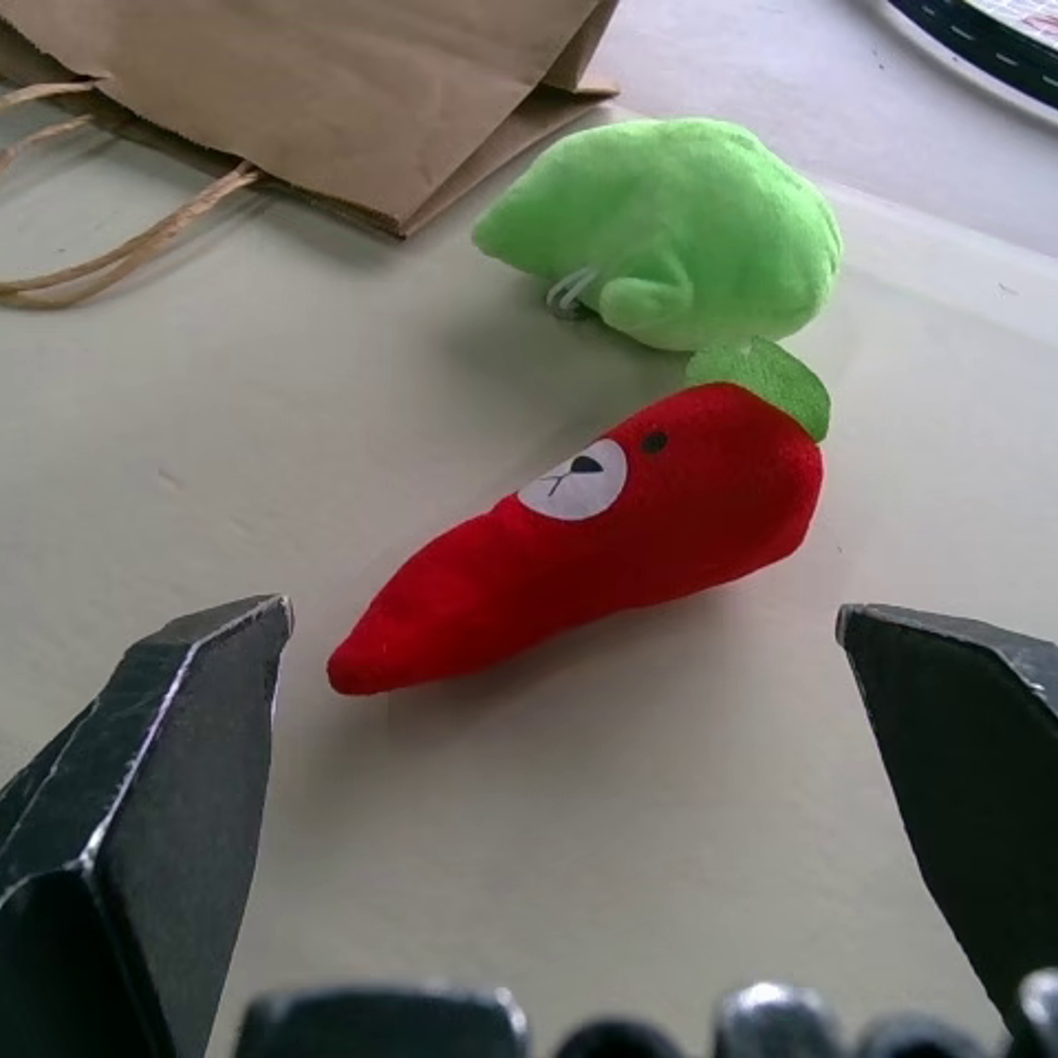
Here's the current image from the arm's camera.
The green plush at (671, 225): how wide? Answer in cm.
=> 7.9 cm.
